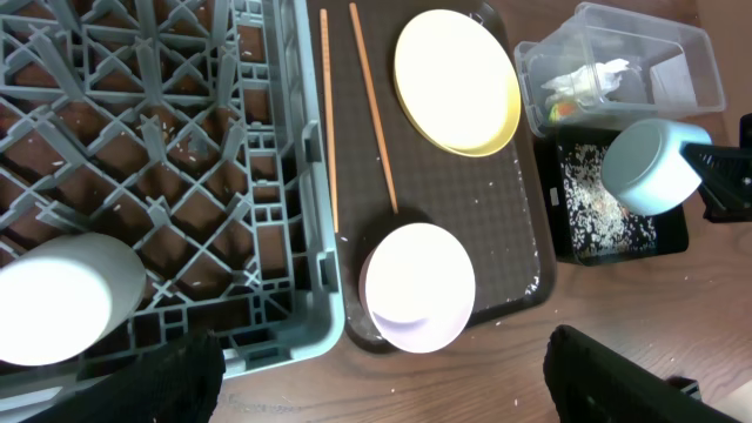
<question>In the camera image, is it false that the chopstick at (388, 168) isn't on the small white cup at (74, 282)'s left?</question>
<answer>no</answer>
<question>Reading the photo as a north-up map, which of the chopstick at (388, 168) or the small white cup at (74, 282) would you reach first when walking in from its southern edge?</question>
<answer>the small white cup</answer>
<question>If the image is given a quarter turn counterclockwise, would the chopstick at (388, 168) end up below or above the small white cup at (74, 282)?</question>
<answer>above</answer>
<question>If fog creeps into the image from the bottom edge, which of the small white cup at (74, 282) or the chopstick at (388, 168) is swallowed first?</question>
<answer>the small white cup</answer>
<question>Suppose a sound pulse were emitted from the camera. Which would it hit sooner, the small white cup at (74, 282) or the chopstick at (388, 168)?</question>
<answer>the small white cup</answer>
